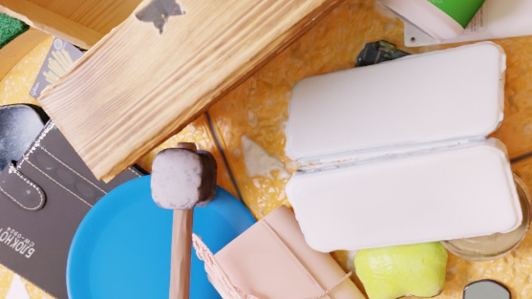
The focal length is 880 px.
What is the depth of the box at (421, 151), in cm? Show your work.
Endpoints: (285, 185), (525, 185)
Actual size ≈ 21.8 cm
Apparent size = 525 - 285 = 240 px
Distance from the camera = focal length * actual size / apparent size = 880 * 21.8 / 240 = 79.9 cm
